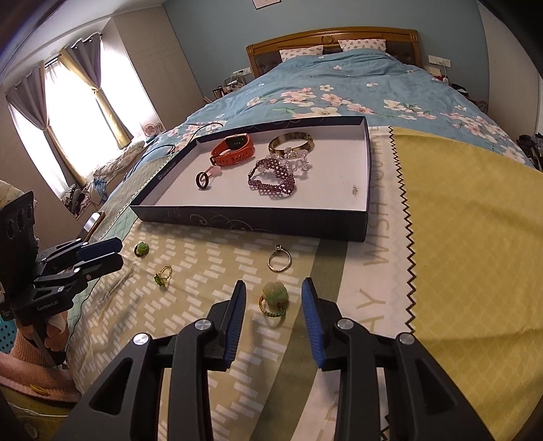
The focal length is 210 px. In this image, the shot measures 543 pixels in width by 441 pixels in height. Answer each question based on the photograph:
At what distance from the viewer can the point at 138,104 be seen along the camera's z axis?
177.3 centimetres

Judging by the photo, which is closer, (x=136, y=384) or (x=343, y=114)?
(x=136, y=384)

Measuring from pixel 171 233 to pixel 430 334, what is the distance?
260 millimetres

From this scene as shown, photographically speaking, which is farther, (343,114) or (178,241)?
(343,114)

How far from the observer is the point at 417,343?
0.058 metres

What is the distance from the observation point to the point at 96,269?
0.138 m

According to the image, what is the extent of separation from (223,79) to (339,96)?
2.242 metres

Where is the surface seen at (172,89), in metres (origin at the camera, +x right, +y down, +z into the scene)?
(-1.251, -1.818, 1.914)

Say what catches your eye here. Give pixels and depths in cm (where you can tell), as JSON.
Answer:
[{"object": "jade-topped ring", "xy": [273, 299]}, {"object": "box tray", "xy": [257, 222], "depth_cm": 17.2}, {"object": "plain silver ring", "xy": [279, 260]}, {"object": "orange watch", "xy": [234, 149]}]

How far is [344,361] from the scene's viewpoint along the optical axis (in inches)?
2.53

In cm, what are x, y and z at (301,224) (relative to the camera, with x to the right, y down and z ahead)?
(2.2, -0.8, 15.5)

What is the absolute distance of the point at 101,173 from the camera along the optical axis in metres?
1.548

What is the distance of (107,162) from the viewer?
5.364 ft

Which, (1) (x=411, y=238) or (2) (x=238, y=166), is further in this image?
(2) (x=238, y=166)

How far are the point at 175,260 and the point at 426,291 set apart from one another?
0.216m

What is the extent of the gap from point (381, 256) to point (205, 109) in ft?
4.495

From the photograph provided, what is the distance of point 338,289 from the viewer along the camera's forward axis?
13.0cm

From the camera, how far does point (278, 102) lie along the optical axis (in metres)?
0.578
